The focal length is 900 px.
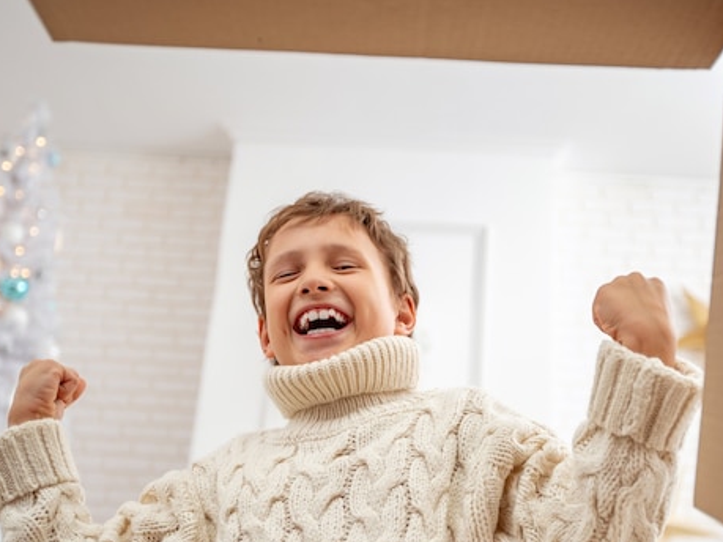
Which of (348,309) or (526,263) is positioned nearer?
(348,309)

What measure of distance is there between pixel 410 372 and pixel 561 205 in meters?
3.01

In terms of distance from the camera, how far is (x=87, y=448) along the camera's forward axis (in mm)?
3717

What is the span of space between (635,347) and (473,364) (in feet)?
9.07

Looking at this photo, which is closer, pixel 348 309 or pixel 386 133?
pixel 348 309

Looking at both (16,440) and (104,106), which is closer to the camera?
(16,440)

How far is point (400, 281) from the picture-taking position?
3.89 feet

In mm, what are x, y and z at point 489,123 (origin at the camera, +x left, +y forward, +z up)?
(-492, 3462, 567)

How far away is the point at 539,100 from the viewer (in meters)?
3.26

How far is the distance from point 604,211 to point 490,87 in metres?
0.99

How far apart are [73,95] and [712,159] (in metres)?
2.56

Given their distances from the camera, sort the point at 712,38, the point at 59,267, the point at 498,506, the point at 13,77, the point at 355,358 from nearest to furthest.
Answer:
the point at 712,38
the point at 498,506
the point at 355,358
the point at 13,77
the point at 59,267

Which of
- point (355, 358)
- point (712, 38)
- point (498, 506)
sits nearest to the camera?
point (712, 38)

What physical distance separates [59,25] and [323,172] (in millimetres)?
2994

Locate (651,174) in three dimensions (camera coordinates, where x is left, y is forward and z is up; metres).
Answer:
(-1.26, 3.88, 0.42)

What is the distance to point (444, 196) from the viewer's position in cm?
356

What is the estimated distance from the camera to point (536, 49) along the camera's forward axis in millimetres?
616

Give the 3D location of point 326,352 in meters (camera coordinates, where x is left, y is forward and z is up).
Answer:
(0.04, 1.02, -0.09)

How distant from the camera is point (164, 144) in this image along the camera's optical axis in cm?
386

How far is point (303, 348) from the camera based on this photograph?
103 centimetres

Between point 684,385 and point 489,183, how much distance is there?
301 centimetres

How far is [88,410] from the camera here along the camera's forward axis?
3753 millimetres

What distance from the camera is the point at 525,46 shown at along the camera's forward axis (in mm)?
609
